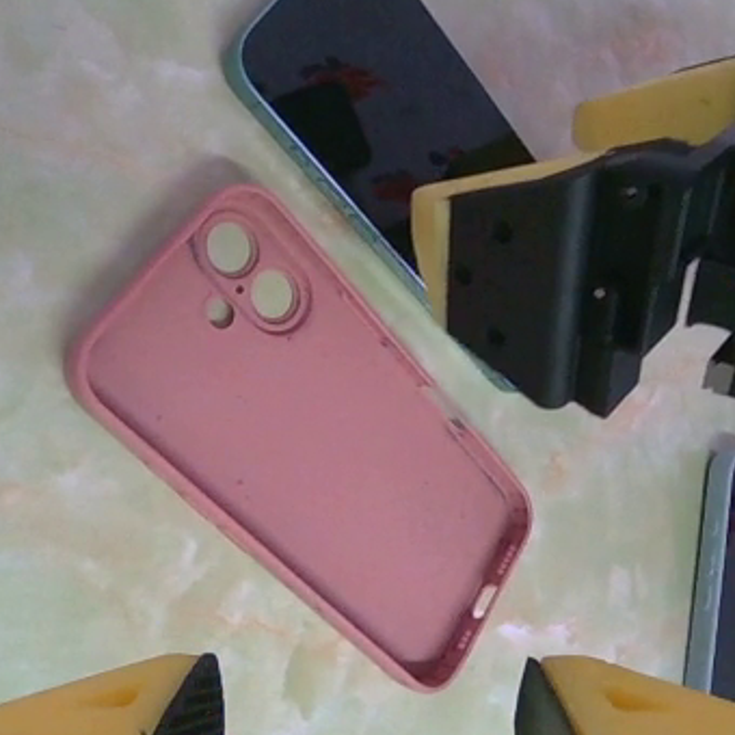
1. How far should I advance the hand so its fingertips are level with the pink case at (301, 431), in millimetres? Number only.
132
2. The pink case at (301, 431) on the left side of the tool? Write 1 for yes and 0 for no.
1
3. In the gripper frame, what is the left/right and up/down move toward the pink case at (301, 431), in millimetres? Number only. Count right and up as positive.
(-21, -57)
